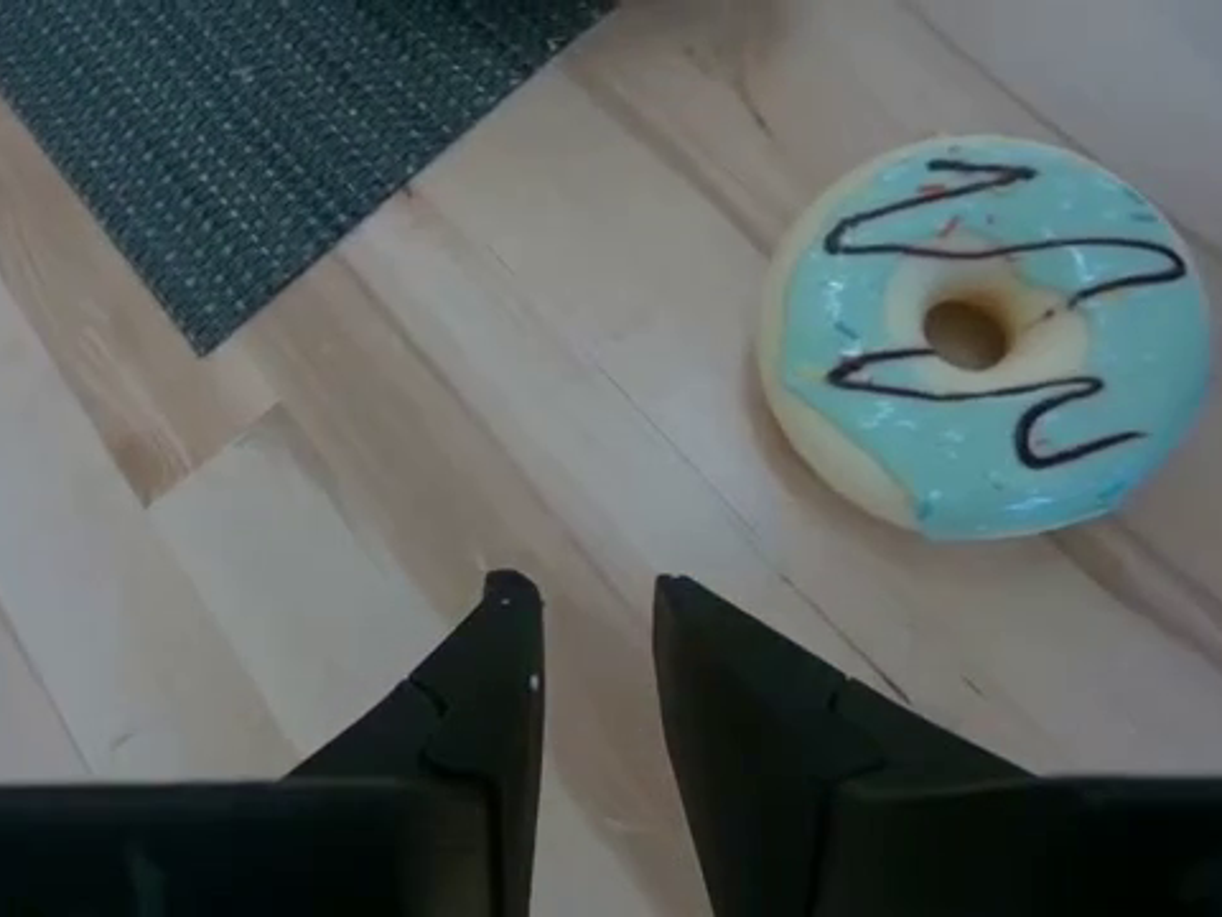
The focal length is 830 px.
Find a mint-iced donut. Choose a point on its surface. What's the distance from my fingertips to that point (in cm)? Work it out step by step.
Where the fingertips would meet: pixel (596, 606), depth ≈ 10.9 cm
Mint-iced donut: pixel (983, 230), depth ≈ 15.8 cm
Ahead = object depth - fingertip depth = 15.8 - 10.9 = 4.9 cm
Right of the fingertips ≈ 8.0 cm
Down from the fingertips ≈ -6.4 cm
Straight-line distance = √(ahead² + right² + down²) = √(4.9² + 8.0² + (-6.4)²) = 11.4 cm
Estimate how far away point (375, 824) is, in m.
0.04
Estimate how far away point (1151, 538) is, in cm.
16.6
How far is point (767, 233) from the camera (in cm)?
19.4
